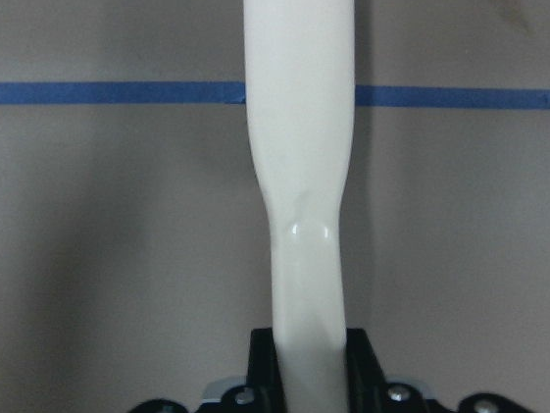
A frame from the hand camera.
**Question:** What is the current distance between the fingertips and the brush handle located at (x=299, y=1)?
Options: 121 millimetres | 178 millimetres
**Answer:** 121 millimetres

